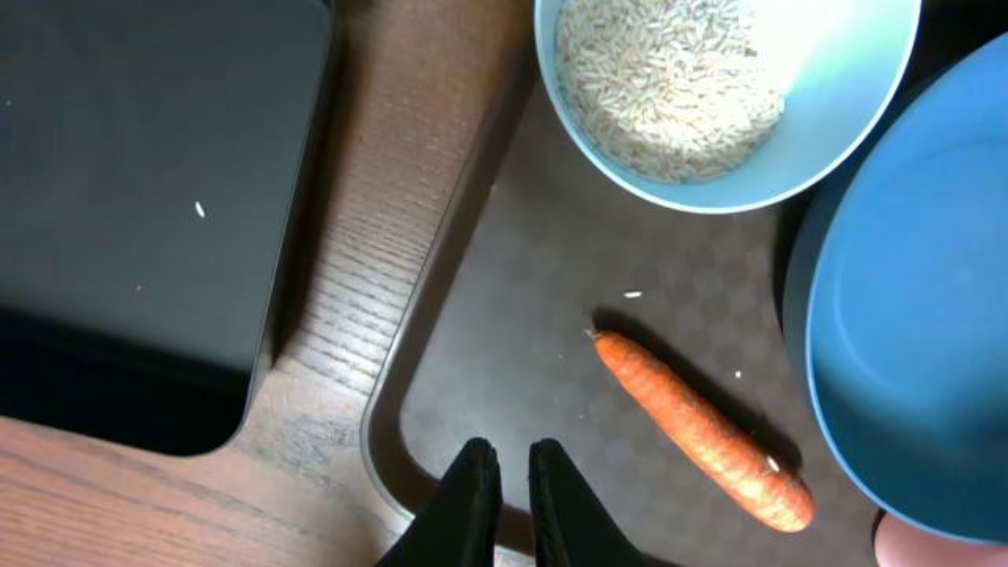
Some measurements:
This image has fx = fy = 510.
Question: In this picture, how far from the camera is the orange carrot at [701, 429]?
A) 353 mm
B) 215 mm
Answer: B)

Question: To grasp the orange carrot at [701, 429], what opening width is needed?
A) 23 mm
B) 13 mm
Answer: A)

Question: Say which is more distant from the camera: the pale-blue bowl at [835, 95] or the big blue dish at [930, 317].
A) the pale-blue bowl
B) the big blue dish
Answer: B)

